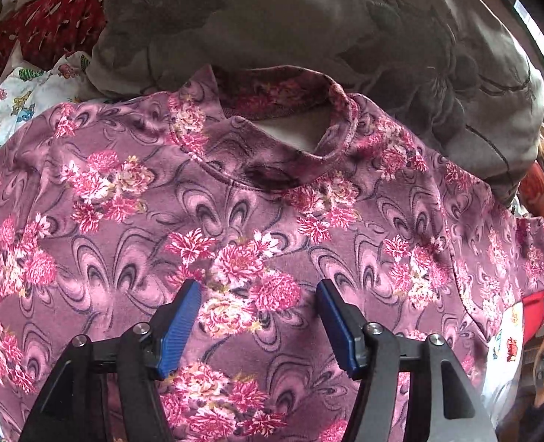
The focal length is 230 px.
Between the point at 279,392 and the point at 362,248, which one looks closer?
the point at 279,392

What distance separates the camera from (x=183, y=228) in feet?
0.380

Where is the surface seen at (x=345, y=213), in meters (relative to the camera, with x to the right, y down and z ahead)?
(0.046, -0.005, 0.140)

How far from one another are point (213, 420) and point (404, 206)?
178 millimetres

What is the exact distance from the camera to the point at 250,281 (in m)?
0.112

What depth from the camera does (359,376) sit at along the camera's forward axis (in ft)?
0.196

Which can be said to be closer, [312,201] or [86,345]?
[86,345]

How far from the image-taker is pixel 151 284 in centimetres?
10.1

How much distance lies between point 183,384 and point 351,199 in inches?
5.68

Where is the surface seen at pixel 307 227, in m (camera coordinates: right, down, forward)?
(0.021, 0.004, 0.132)

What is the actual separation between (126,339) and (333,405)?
100 mm

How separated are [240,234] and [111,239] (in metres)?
0.075

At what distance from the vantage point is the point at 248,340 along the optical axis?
3.92 inches

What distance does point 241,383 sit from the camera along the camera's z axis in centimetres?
8.7

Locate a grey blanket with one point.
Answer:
[344,36]

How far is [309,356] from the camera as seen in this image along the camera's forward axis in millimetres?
98

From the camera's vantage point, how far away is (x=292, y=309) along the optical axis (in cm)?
11.1

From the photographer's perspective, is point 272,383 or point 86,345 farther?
point 272,383
